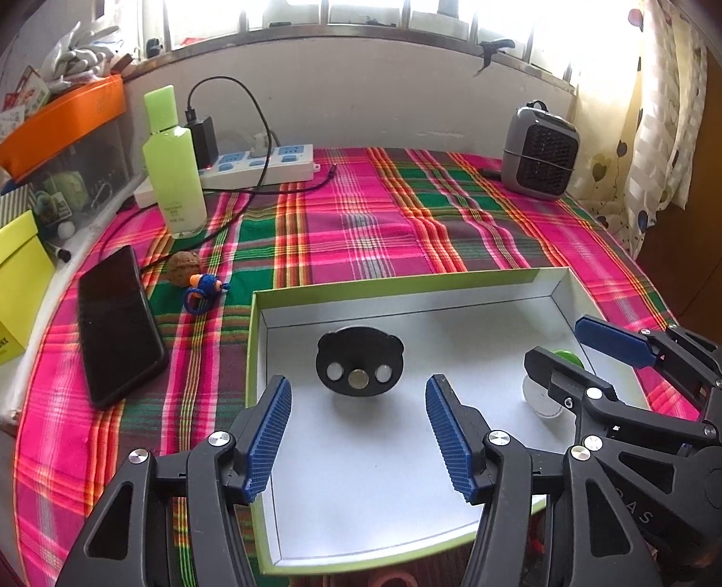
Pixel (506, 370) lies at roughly 17.2 centimetres from the camera.
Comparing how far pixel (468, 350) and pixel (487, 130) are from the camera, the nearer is pixel (468, 350).
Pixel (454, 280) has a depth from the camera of 18.5 centimetres.
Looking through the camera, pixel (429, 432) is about 14.4 centimetres away.
